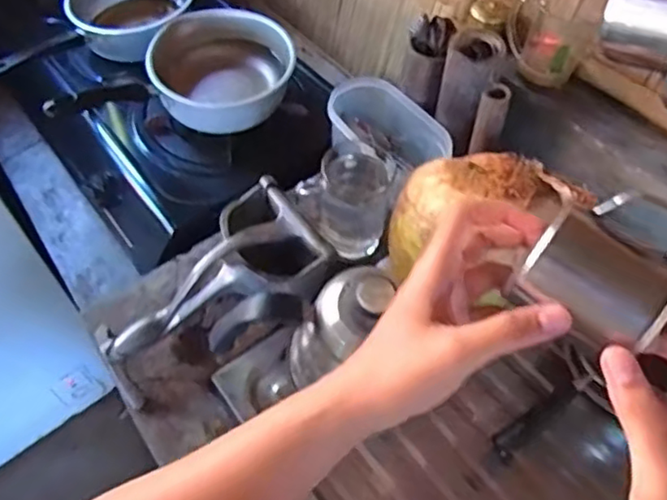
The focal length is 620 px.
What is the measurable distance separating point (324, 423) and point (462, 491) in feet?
1.126

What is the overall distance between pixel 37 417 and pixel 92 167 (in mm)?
815

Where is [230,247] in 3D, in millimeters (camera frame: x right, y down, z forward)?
(-102, -5, 596)

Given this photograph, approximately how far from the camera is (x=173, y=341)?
0.648m

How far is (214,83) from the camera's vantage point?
83.4cm

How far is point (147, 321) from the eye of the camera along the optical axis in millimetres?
612

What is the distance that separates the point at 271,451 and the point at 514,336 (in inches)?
5.42

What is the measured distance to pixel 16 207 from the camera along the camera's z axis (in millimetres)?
921

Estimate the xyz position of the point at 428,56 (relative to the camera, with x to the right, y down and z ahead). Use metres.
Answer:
(0.108, -0.229, 0.717)

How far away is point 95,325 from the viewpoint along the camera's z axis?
0.670 m

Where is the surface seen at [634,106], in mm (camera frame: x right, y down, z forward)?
(321, -159, 694)

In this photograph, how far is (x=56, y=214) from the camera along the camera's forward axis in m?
0.877

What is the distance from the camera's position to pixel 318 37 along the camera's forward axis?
3.419ft

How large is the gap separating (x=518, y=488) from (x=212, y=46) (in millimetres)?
647

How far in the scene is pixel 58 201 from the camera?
0.900m

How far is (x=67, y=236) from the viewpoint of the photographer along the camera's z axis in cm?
85.0
